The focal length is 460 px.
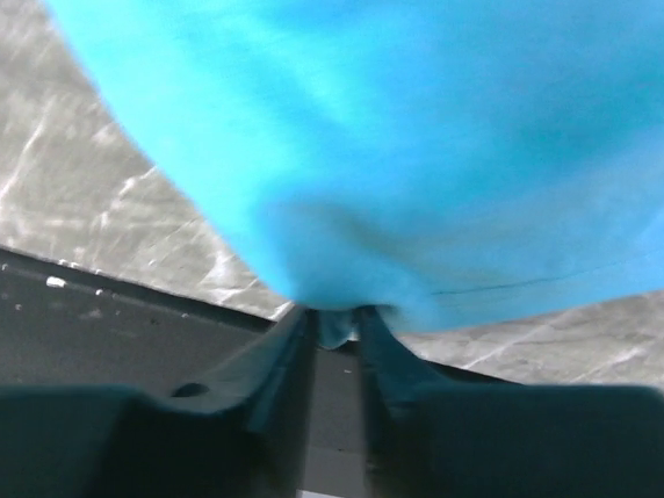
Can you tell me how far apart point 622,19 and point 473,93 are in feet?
0.097

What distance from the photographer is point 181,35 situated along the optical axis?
0.089 m

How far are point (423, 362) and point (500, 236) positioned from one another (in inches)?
1.75

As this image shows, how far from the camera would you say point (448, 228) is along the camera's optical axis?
11.4 cm

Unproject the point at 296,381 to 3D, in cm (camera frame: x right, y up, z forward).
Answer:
(-0.8, -2.9, 9.9)

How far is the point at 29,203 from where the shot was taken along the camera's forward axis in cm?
13.4

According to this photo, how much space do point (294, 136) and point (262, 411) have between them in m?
0.060

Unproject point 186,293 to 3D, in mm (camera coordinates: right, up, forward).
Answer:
(-48, -15, 153)

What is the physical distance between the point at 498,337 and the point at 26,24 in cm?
15.8

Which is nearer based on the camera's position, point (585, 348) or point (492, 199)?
point (492, 199)

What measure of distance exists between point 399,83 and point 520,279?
0.069 metres

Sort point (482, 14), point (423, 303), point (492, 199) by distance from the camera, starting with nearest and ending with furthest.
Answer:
point (482, 14), point (492, 199), point (423, 303)

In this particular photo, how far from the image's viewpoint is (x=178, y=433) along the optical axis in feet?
0.144

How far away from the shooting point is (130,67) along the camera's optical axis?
96 mm

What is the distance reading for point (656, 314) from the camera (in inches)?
5.67

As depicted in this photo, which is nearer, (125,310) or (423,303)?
(423,303)

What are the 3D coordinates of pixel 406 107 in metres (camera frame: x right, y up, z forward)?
(0.016, 0.030, 0.096)

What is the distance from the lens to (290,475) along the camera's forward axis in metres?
0.094

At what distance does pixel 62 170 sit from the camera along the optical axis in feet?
0.412

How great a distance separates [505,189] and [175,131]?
0.254ft

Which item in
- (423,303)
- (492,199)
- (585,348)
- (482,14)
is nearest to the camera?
(482,14)

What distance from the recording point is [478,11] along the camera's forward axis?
0.083 metres
